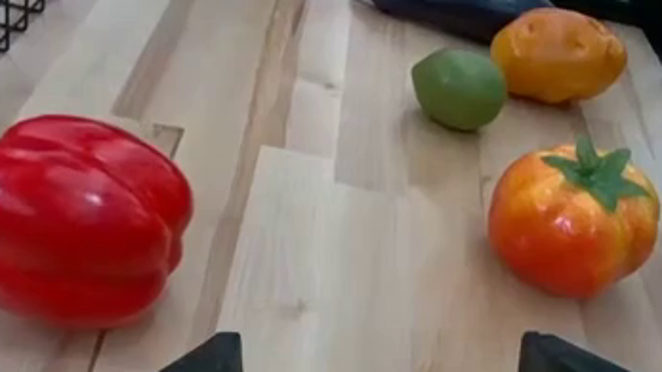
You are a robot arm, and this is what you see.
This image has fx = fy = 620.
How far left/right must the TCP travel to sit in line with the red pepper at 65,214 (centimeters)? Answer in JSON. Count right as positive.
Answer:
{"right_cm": -10.0}
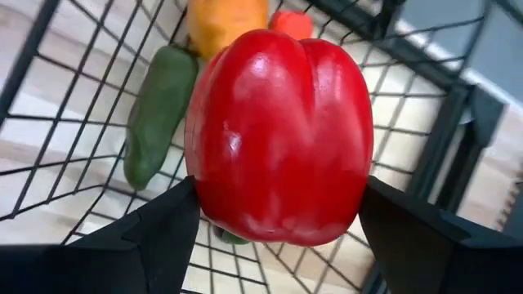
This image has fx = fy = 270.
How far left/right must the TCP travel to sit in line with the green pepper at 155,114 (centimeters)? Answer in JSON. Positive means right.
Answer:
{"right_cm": -9.4}
